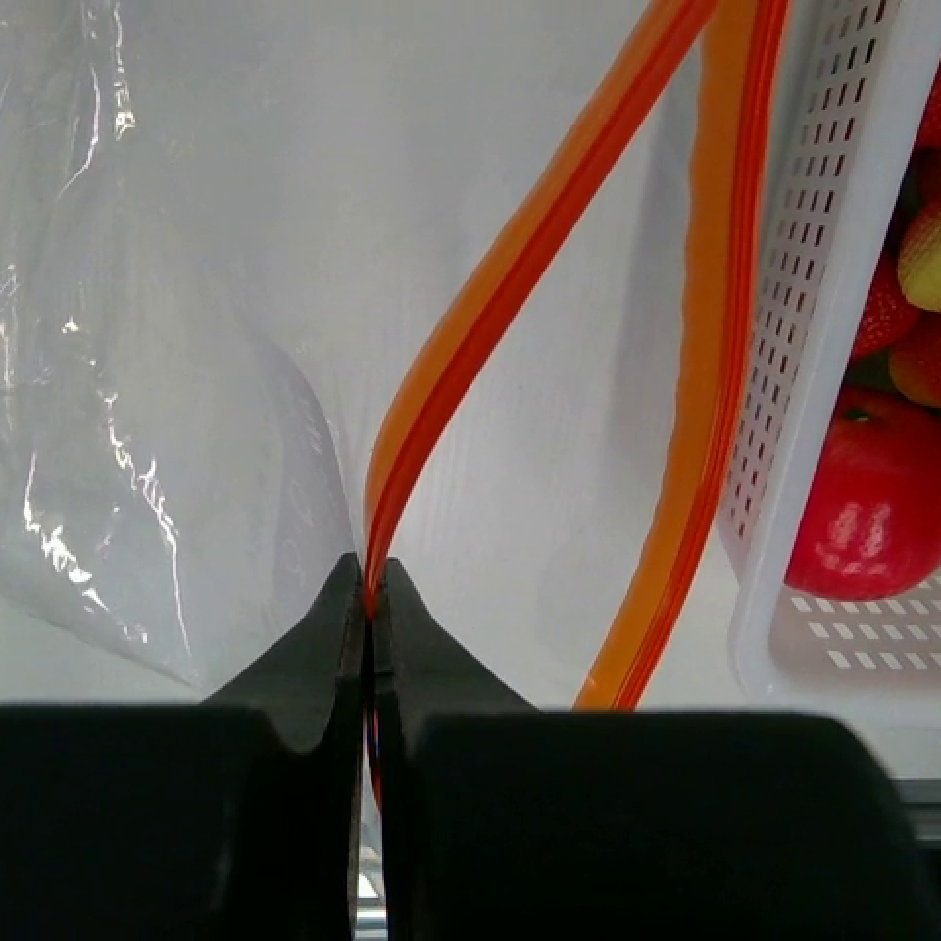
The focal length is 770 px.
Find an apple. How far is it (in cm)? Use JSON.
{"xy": [885, 510], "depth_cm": 26.1}
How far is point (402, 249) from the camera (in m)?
0.292
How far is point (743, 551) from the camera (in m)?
0.271
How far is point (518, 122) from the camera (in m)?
0.279
